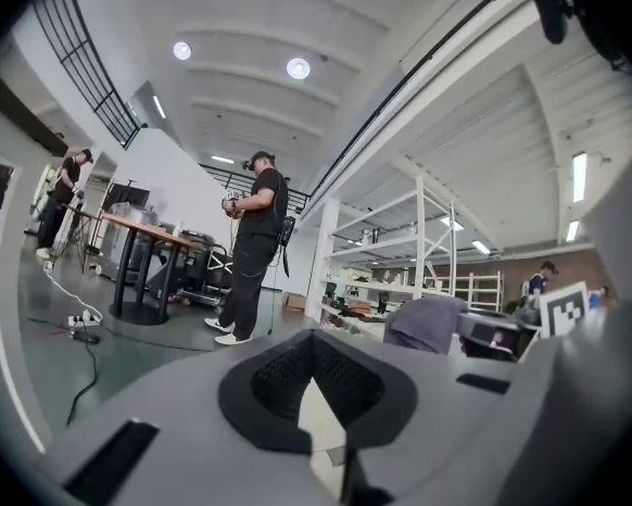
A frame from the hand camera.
distance from camera to pixel [294, 101]? A rough figure will do.
=> 4.0 m
Find the depth of pixel [321, 294]. A rough figure will do.
=> 2.8 m
What is the Euclidean distance between pixel [184, 316] and pixel [294, 101]? A rough figure will do.
=> 6.1 m
How far away from the viewer does pixel [248, 218] sit? A rough figure will do.
=> 1.2 m
